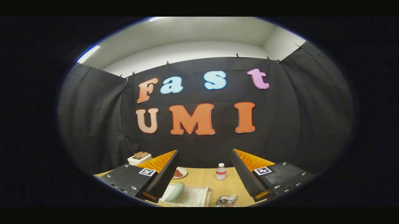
Say how far point (260, 127) is from the wooden table at pixel (199, 180). roughly 64.7 centimetres
nearer the camera? point (210, 87) or the wooden table at pixel (199, 180) the wooden table at pixel (199, 180)
From the camera, how far is point (260, 127)? roughly 70.4 centimetres
Camera-to-point (247, 81) range? roughly 74.3 centimetres
What depth does the camera see point (144, 123) at? roughly 86.2 centimetres
So how far away from us is point (194, 108) in this picture? roughly 78.8 centimetres
i need the depth for point (148, 85) roughly 89.2 centimetres
